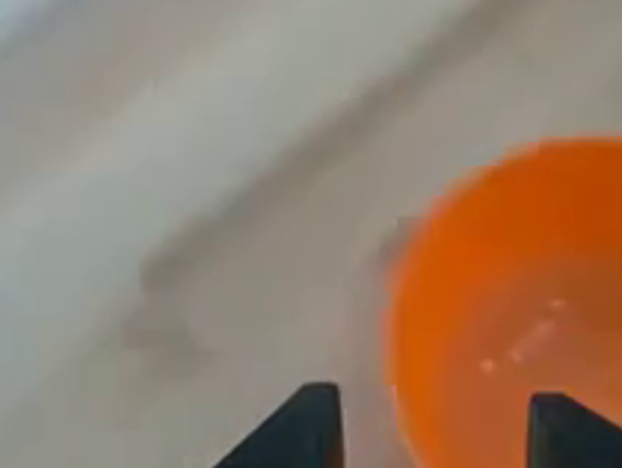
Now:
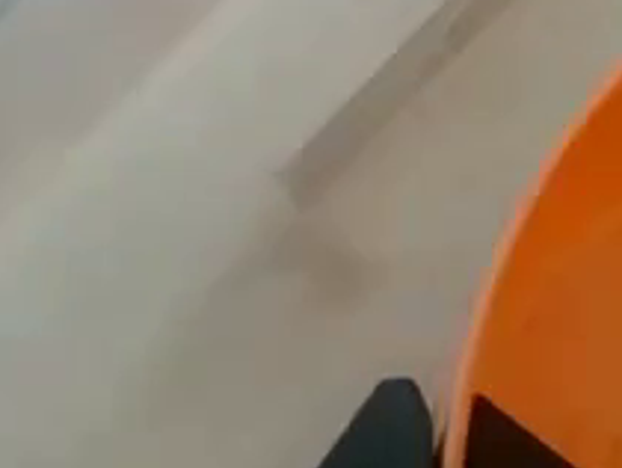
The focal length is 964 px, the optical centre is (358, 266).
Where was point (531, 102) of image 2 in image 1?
[342, 228]
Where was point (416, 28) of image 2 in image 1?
[257, 163]
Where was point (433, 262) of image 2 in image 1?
[254, 345]
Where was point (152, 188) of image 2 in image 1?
[26, 268]
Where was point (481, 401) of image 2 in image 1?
on the gripper
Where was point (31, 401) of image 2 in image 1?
out of view
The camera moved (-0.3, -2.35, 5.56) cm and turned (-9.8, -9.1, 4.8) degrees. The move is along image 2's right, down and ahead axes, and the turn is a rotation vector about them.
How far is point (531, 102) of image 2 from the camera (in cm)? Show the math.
Same point in image 1: (342, 228)
Lens distortion: small
Corrected for the turn = (342, 228) rotated by (9.8, 9.1, -4.8) degrees = (487, 54)
Disparity in y = 54 - 102 = -48 px
Pixels from centre = 54 - 266 = -212 px
Depth = (focal length * move down - pixels from centre * move ahead) / disparity = (964 * (-2.35) - (-212) * 5.56) / (-48) = (-2265.4 - (-1178.72)) / (-48) = -1086.68 / (-48) = 22.6 cm
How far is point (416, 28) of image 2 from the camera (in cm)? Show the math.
Same point in image 1: (257, 163)
Lens distortion: small
Corrected for the turn = (257, 163) rotated by (9.8, 9.1, -4.8) degrees = (394, -5)
Disparity in y = -5 - 28 = -33 px
Pixels from centre = -5 - 266 = -271 px
Depth = (focal length * move down - pixels from centre * move ahead) / disparity = (964 * (-2.35) - (-271) * 5.56) / (-33) = (-2265.4 - (-1506.76)) / (-33) = -758.64 / (-33) = 23.0 cm
